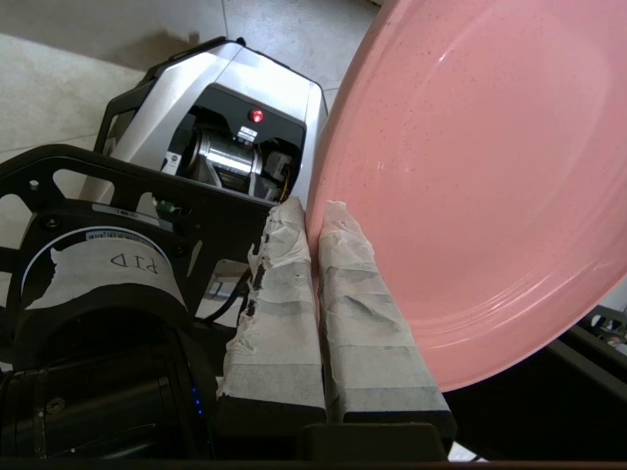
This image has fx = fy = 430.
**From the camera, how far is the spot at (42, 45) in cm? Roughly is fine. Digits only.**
84

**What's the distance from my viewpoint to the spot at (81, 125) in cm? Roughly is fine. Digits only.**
95

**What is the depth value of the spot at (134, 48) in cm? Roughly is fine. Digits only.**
92

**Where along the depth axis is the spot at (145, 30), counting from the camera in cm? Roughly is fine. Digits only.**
91

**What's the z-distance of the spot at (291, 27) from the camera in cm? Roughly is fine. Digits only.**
105

